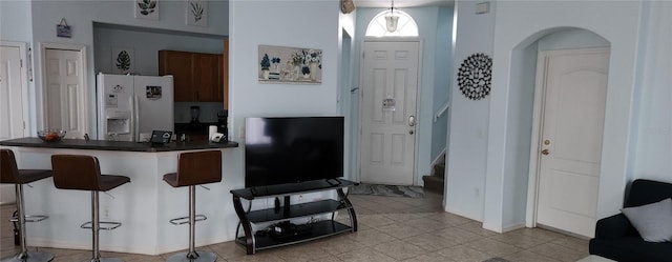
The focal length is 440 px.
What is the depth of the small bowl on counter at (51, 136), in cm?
395.4
